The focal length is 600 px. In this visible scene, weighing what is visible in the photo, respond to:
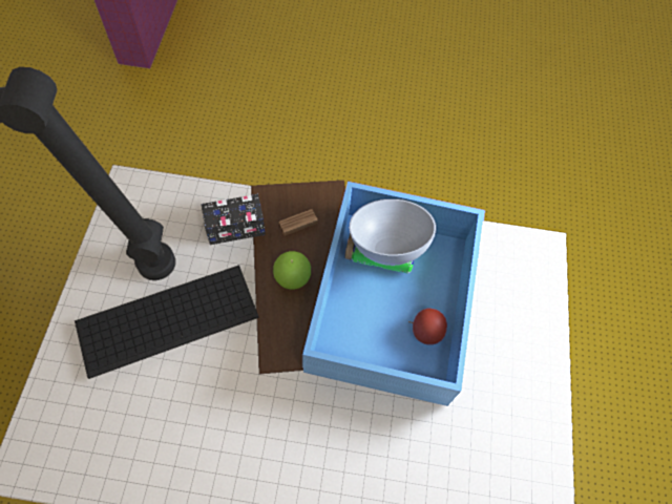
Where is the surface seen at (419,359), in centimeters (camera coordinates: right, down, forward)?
(17.4, 22.4, 124.1)

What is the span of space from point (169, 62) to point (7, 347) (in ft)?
4.693

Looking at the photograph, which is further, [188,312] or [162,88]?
[162,88]

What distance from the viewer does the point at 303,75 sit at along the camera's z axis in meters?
2.761

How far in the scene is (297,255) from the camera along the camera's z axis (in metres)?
1.265

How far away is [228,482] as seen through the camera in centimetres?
111.8

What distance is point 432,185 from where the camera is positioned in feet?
8.230

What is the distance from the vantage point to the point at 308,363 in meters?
1.159

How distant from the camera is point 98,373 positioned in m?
1.188

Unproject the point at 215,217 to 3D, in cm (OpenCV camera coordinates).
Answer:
(-26.0, -7.4, 129.1)

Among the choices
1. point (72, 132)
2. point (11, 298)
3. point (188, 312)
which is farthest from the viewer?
point (11, 298)

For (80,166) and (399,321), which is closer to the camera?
(80,166)

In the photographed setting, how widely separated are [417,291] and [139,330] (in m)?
0.595

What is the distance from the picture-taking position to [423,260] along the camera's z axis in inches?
53.07

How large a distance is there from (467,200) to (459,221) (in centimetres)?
121.0

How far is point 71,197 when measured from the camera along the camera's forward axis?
7.882 feet

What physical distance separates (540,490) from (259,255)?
0.744 meters

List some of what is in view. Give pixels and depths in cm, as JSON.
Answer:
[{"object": "keyboard", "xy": [164, 320], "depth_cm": 124.0}, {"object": "bowl", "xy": [392, 231], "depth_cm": 129.8}, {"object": "block", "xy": [298, 222], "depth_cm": 136.4}, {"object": "box", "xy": [233, 218], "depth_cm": 129.2}]
